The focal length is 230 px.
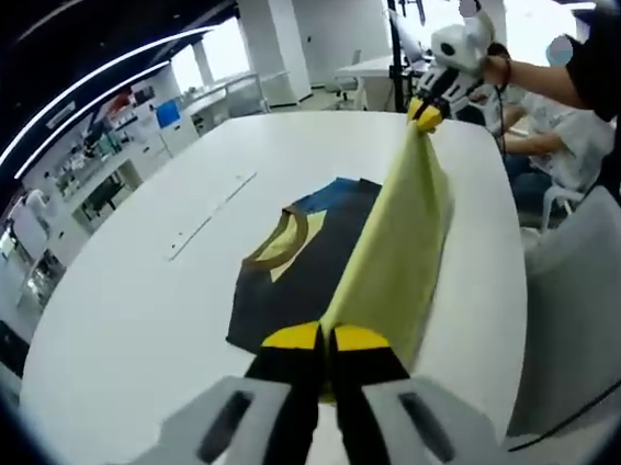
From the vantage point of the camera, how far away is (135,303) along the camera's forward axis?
339 mm

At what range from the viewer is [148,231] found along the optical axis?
498 millimetres

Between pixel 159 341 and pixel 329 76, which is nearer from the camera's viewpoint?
pixel 159 341

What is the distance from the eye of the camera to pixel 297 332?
9.8 centimetres

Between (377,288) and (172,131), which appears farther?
(172,131)

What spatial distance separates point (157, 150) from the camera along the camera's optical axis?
1843 millimetres

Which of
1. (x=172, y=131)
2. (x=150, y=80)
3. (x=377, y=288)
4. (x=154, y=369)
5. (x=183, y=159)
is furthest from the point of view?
(x=150, y=80)

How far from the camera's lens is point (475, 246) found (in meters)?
0.275

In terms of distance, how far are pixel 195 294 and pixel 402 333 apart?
305 millimetres

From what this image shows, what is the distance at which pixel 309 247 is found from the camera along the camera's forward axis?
0.342 metres

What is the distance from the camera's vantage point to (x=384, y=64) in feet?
6.217

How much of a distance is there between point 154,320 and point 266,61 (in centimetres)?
477.3

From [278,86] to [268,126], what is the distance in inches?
137.97

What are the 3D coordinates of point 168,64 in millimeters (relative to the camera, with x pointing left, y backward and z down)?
(4197, -4352, -4771)

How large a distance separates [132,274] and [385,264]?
0.519 meters

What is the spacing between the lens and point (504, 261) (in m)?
0.243

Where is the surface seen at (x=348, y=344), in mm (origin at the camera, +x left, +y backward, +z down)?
(-16, -91, 49)

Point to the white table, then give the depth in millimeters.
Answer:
(137, 298), 346 millimeters
